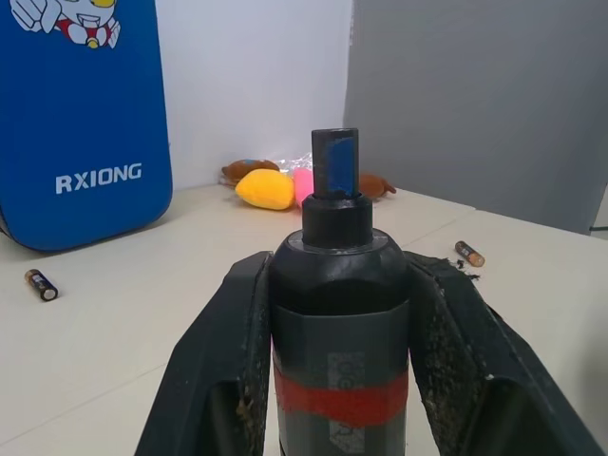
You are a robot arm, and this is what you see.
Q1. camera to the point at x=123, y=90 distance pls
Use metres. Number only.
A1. 0.396

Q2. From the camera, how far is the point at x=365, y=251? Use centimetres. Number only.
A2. 7.9

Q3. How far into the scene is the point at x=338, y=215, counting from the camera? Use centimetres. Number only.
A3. 7.8

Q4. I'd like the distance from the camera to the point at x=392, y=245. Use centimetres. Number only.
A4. 8.4

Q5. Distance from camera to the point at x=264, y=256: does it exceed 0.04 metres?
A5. Yep.

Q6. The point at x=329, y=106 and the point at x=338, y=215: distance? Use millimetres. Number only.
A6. 793

